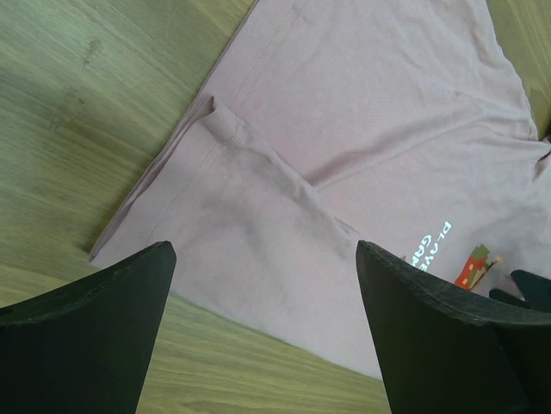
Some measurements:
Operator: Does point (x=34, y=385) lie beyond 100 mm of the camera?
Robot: No
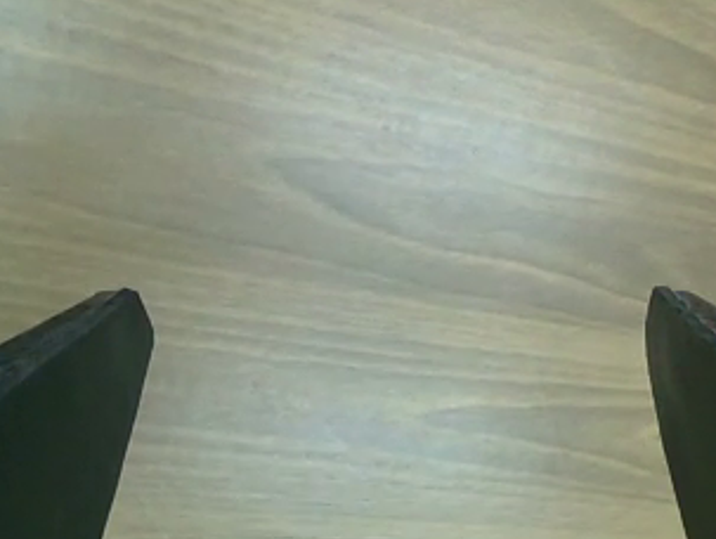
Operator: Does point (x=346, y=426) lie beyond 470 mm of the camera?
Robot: No
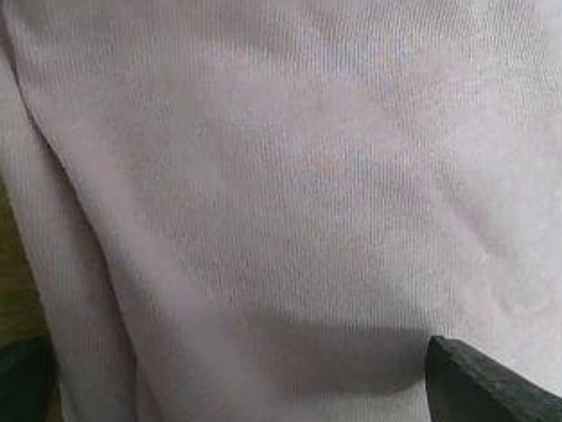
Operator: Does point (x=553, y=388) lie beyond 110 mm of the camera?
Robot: Yes
